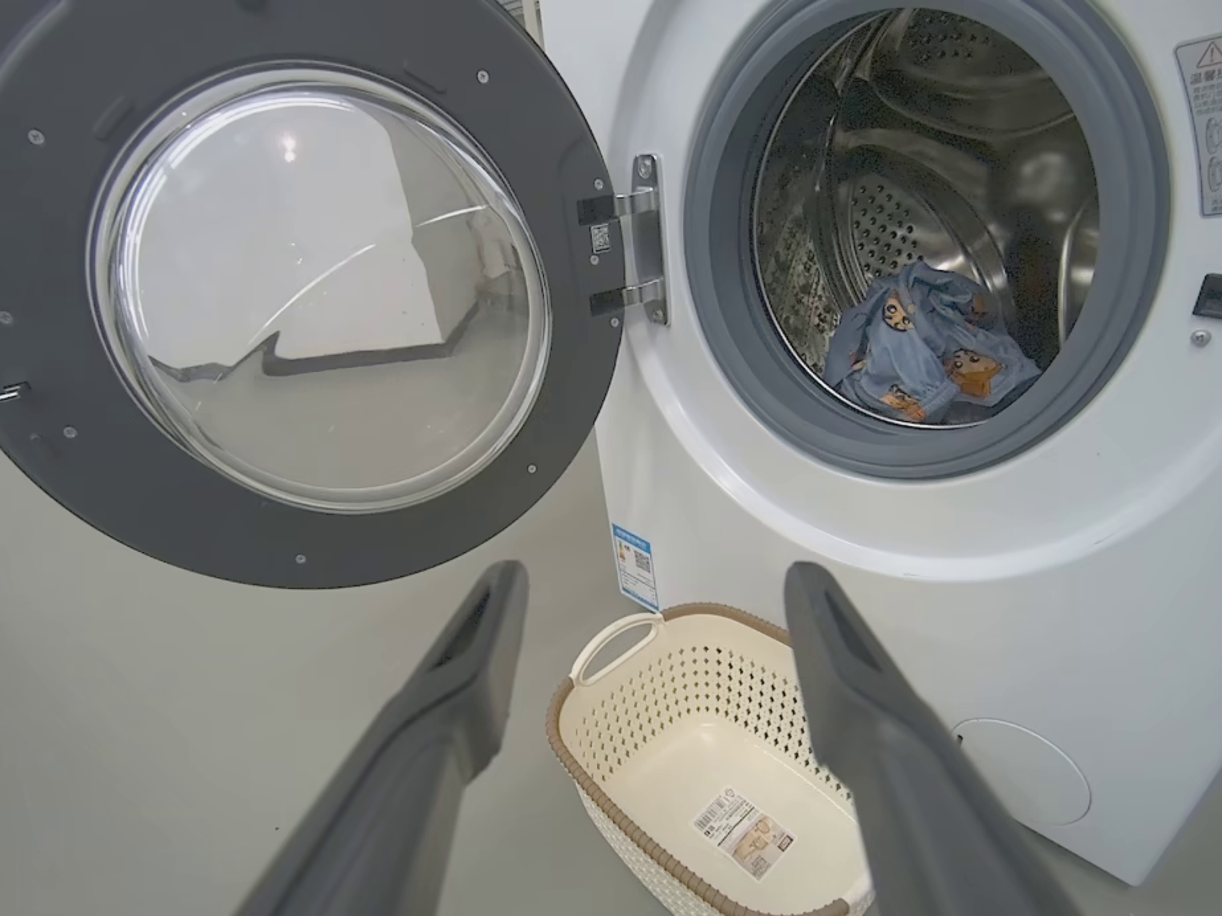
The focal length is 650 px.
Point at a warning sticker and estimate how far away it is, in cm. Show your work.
Location: (732, 822)
Endpoints: (711, 804), (778, 860)
Span in pixels = √((778 − 711)² + (860 − 804)²) = 87 px
Real span ≈ 6.9 cm
Distance from the camera = focal length × real span ÷ span in pixels = 650 × 6.9 ÷ 87 = 51.6 cm
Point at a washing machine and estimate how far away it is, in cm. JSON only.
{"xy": [338, 242], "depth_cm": 39.1}
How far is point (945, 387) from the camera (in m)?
0.516
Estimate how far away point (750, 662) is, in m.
0.599
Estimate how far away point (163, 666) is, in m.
0.803
